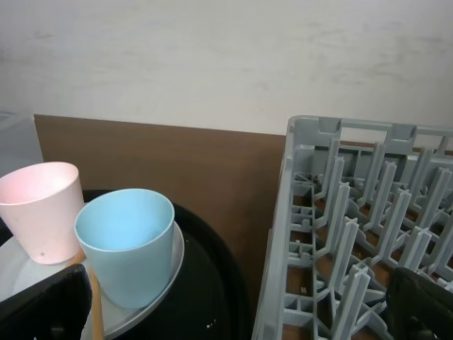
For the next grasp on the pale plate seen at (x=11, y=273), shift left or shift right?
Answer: left
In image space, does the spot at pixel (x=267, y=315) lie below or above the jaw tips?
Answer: below
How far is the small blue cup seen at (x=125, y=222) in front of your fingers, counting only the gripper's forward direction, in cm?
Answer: 16.0 cm
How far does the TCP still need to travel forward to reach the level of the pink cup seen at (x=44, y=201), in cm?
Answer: 15.4 cm
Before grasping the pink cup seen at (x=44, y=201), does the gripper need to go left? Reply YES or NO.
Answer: YES
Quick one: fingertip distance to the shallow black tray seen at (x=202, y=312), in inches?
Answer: 7.8 in
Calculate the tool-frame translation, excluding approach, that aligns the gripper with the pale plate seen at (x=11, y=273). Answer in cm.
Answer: left 21.7 cm and down 14.3 cm
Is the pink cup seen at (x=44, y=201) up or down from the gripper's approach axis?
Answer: down
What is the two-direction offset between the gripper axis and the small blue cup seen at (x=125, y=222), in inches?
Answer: left 3.9 in and down 3.5 in
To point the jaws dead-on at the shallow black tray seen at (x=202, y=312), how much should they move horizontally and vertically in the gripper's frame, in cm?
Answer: left 2.9 cm and down 15.4 cm
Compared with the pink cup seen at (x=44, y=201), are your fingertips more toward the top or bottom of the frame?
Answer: bottom
